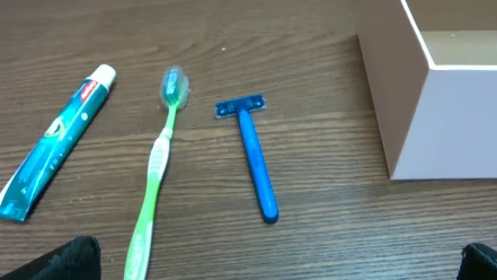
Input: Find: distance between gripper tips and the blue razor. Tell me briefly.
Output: Distance from the fingertips to the blue razor: 21.9 cm.
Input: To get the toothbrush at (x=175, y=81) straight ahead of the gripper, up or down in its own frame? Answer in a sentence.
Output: Go down.
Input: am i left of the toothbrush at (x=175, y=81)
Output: No
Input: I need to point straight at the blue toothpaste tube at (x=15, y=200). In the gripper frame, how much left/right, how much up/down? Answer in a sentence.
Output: You'd move 18.2 cm left and 8.0 cm down.
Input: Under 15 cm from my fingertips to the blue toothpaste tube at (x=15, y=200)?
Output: No
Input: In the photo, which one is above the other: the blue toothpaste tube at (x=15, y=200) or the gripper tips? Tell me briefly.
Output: The blue toothpaste tube at (x=15, y=200) appears above the gripper tips in the photo.
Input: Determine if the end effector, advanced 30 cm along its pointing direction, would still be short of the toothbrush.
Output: No
